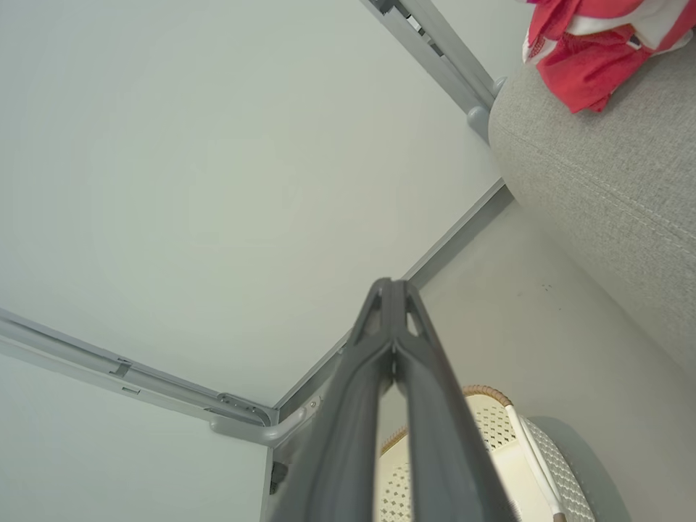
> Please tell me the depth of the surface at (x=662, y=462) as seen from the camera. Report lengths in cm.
35.7 centimeters
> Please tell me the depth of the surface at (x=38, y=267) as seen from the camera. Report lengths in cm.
78.2 centimeters
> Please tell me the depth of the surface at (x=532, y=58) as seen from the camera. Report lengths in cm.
24.6 centimeters
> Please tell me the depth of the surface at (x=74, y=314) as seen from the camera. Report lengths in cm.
85.0 centimeters
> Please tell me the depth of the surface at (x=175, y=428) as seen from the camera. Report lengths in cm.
84.4 centimeters
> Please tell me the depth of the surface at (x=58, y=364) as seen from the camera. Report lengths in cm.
78.2 centimeters
